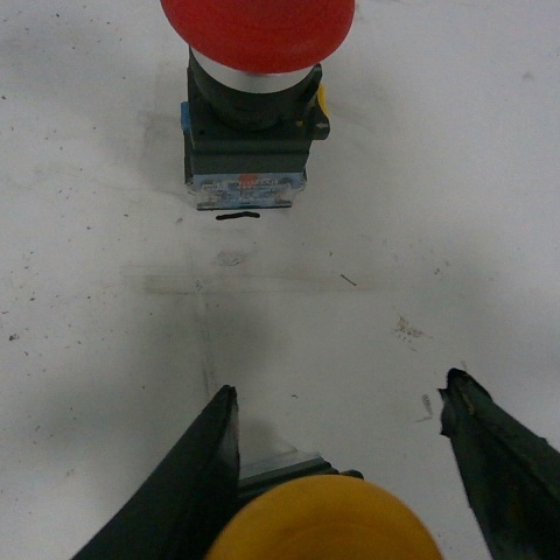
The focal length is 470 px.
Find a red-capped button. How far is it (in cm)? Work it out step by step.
Location: (252, 35)
Edges: (182, 36), (344, 36)
Span in pixels = 344 − 182 = 162 px
Real span ≈ 3.3 cm
Distance from the camera = focal length × real span ÷ span in pixels = 470 × 3.3 ÷ 162 = 9.6 cm
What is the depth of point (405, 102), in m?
0.18
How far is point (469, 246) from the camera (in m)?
0.17
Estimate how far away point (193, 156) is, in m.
0.13
